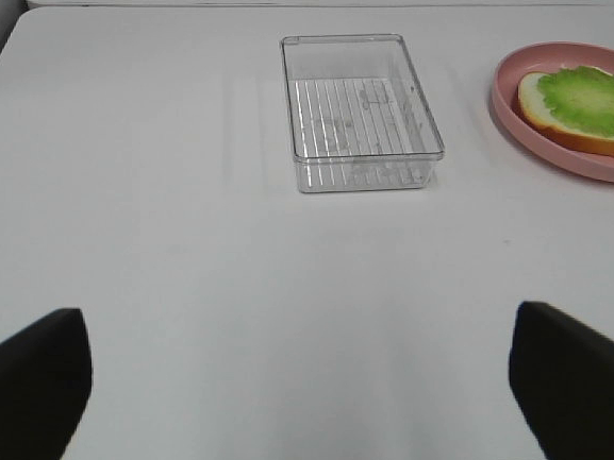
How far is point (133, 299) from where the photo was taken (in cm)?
40.5

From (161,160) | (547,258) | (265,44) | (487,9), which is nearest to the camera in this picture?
(547,258)

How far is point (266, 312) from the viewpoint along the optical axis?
0.402 meters

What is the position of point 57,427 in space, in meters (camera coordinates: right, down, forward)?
(-0.049, 0.039, 0.107)

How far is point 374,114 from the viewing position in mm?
554

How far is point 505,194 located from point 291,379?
0.869 ft

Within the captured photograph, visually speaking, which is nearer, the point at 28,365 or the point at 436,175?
the point at 28,365

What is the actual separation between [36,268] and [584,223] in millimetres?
463

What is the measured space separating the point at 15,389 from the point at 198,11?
657mm

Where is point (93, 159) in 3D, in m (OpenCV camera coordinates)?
(-0.202, -0.067, 0.494)

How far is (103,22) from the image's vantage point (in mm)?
639

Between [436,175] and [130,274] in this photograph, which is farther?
[436,175]

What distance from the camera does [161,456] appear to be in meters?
0.338

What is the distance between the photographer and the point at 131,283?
1.356 ft

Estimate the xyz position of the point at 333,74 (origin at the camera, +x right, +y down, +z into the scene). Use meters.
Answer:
(0.030, -0.176, 0.588)

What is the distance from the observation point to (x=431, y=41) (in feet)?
2.097

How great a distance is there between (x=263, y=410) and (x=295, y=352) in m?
0.047

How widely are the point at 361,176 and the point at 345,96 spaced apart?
13.9cm

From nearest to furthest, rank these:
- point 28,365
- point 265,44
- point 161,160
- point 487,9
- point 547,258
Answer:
point 28,365 < point 547,258 < point 161,160 < point 265,44 < point 487,9

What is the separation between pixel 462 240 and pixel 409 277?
6.3 cm

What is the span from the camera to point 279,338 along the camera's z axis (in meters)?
0.390

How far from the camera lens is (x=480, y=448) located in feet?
1.147

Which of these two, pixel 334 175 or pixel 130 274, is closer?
pixel 130 274
